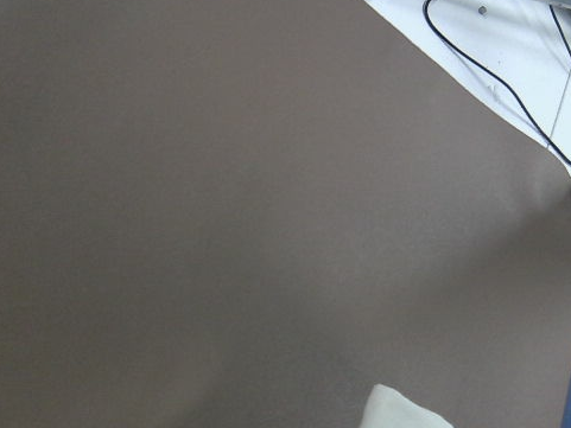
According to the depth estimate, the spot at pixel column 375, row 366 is 0.258 m from the camera.
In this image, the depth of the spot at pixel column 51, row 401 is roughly 0.200 m.
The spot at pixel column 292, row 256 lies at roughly 0.263 m from the camera.
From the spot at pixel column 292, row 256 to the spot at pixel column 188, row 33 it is 0.129 m.
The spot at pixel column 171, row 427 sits 0.212 m from the camera.
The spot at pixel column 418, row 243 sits 0.298 m from the camera.
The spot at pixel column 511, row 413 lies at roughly 0.279 m from the camera.
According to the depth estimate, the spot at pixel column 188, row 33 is 0.289 m from the camera.
